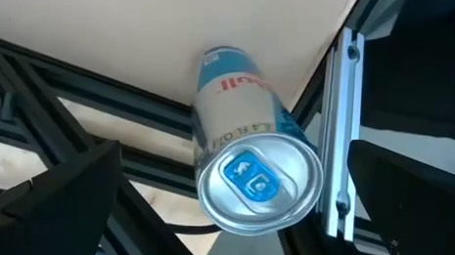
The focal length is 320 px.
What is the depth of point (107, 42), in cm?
23.8
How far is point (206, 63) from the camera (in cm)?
22.5
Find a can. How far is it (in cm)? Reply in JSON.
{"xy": [248, 150], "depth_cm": 14.6}
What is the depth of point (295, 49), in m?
0.251
